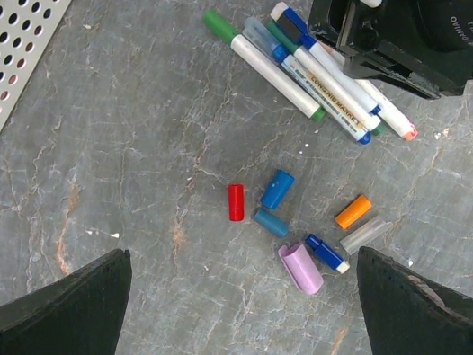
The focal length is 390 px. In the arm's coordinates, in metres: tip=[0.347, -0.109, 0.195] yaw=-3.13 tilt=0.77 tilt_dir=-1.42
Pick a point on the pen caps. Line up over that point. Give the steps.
Pen caps: at (277, 190)
Going straight down, the gripper lands at: (270, 204)
Gap right in the image ≈ 0.005 m
Gap up in the image ≈ 0.012 m
Image right, in the arm's axes = (cos(yaw), sin(yaw)) = (cos(-3.13), sin(-3.13)) = (-1.000, -0.012)
Image up, in the arm's axes = (-sin(yaw), cos(yaw)) = (0.012, -1.000)
Move = gap right · image right + gap up · image up = 0.005 · (-1.000, -0.012) + 0.012 · (0.012, -1.000) = (-0.005, -0.012) m
Target = tip + move = (0.347, -0.109) + (-0.005, -0.012) = (0.342, -0.121) m
Distance to move = √((-0.005)² + (-0.012)²) = 0.013 m
Already lined up (within 0.02 m)? 0.013 < 0.02, so yes
